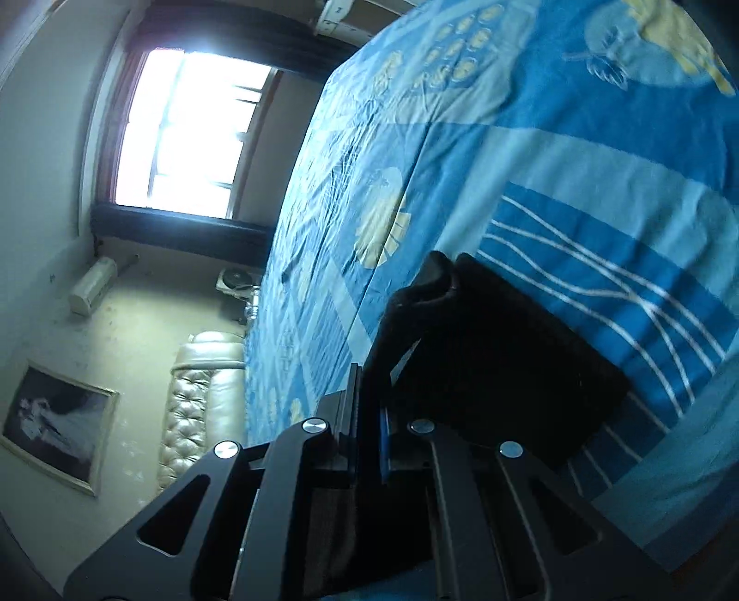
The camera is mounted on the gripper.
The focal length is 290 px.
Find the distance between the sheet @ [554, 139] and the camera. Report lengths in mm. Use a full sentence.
Seen from the camera, the sheet @ [554, 139] lies at a depth of 123 mm.

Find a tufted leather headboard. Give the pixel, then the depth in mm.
[198, 402], 1455 mm

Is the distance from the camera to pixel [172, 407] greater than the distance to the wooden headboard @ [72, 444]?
I don't see a wooden headboard.

